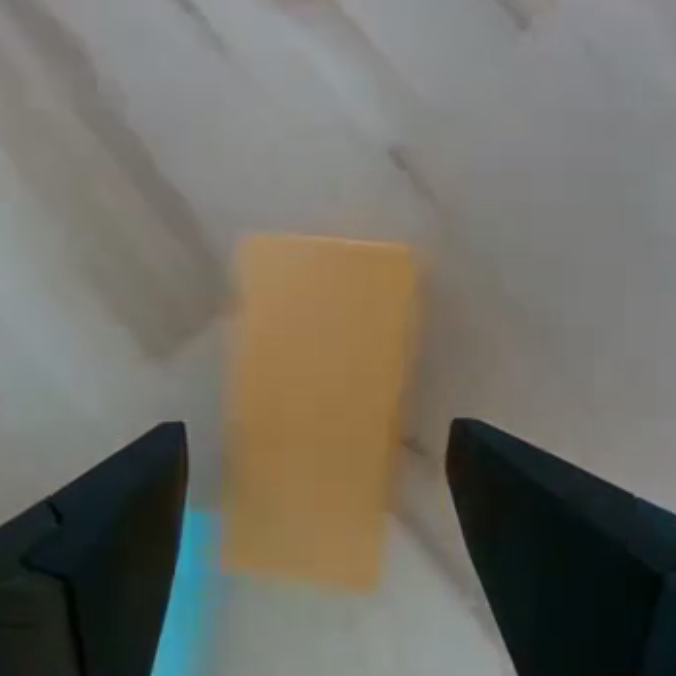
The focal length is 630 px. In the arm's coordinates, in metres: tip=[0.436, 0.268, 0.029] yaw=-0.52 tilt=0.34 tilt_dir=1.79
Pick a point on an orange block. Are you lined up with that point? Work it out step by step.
Orange block: at (315, 401)
Spot straight below the gripper: (316, 450)
Gap right in the picture: about -0.001 m
Gap up in the picture: about 0.009 m
Picture right, in the arm's axes = (cos(yaw), sin(yaw)) = (cos(-0.52), sin(-0.52)) = (0.868, -0.497)
Picture up, in the arm's axes = (-sin(yaw), cos(yaw)) = (0.497, 0.868)
Move = gap right * picture right + gap up * picture up = -0.001 * (0.868, -0.497) + 0.009 * (0.497, 0.868) = (0.004, 0.008) m
Goal = tip + move = (0.436, 0.268) + (0.004, 0.008) = (0.440, 0.276) m
Length of the move = sqrt(0.004^2 + 0.008^2) = 0.009 m
Lined up (within 0.02 m)? 0.009 < 0.02, so yes
